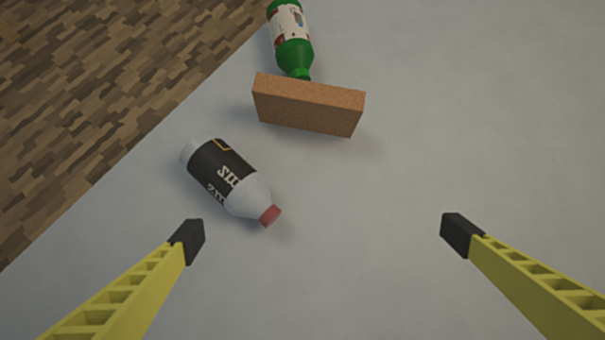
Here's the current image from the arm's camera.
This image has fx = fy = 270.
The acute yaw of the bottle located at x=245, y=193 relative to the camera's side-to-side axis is 42°.
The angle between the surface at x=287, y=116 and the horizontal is 90°.
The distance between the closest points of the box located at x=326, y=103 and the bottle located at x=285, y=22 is 0.03 m.
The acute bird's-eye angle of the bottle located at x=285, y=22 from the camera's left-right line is 78°.
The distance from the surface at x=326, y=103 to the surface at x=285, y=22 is 0.16 m.
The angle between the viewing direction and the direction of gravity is 17°.
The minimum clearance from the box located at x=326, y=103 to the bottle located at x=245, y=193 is 0.06 m.
